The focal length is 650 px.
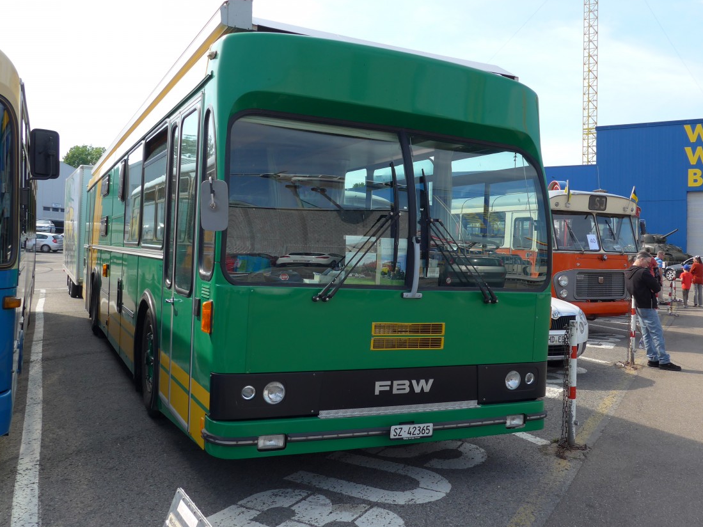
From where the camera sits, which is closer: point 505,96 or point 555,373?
point 505,96

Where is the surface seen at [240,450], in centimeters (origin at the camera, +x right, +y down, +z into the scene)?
(-68, 115, 401)

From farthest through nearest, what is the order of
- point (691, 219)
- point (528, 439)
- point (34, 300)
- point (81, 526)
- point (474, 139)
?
point (691, 219), point (34, 300), point (528, 439), point (474, 139), point (81, 526)

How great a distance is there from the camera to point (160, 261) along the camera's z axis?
18.1 feet

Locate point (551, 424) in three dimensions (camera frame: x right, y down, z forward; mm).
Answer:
(2019, 1634, 6623)

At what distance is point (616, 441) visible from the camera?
6.12m

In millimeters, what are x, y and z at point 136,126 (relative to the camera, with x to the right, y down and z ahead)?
(-2481, -1577, 7500)

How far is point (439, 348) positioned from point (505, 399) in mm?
748

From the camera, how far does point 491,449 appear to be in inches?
225

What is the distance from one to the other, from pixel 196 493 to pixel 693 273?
1836 cm

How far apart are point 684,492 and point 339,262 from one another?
3.15 meters

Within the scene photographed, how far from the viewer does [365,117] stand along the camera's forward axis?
4.45 m

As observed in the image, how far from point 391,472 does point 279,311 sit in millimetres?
1769

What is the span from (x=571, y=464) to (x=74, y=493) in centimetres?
383

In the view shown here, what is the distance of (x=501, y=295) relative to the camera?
4.83 meters

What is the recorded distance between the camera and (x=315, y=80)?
4254 millimetres

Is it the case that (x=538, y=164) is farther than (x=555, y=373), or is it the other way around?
(x=555, y=373)

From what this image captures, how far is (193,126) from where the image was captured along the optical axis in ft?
15.4

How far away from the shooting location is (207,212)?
153 inches

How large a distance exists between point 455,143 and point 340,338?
1.70 m

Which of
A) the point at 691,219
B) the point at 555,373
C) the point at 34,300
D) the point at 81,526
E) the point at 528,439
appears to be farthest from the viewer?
the point at 691,219

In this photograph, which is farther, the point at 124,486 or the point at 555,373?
the point at 555,373

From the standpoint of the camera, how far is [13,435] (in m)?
5.74
